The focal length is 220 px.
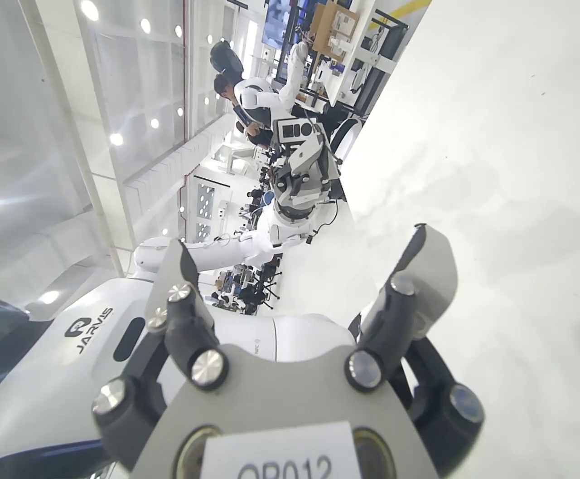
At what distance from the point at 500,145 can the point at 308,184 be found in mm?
199

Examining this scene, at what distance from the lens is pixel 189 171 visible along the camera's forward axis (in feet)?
17.285

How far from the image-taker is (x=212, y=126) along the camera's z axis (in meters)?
5.537

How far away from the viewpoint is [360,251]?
1715 millimetres

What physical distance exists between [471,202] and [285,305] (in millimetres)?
3510

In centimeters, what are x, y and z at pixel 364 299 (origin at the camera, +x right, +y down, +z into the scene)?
(51.5, 51.7, 150.8)

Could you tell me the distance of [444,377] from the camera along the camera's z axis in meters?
0.069

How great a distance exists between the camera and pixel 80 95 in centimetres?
271.6

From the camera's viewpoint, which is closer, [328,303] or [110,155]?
[328,303]

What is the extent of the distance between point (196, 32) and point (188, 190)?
3.471m

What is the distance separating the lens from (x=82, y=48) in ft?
8.041

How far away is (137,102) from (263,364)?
5.372 metres

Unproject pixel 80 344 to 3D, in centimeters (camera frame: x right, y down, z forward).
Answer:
(-33.2, 18.0, 30.6)

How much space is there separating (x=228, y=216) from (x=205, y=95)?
319.1 cm

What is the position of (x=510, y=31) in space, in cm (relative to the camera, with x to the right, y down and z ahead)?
(24.3, -22.2, 22.7)

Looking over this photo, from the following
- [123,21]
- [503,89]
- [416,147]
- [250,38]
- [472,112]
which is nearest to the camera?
[503,89]

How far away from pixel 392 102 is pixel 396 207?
0.257 meters

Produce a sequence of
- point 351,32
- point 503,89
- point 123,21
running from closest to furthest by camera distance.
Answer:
point 503,89 → point 351,32 → point 123,21

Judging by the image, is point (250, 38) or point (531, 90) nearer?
point (531, 90)

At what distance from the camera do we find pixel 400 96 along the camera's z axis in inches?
16.23

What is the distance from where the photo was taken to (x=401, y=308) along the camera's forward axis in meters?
0.071

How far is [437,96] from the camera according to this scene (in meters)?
0.312
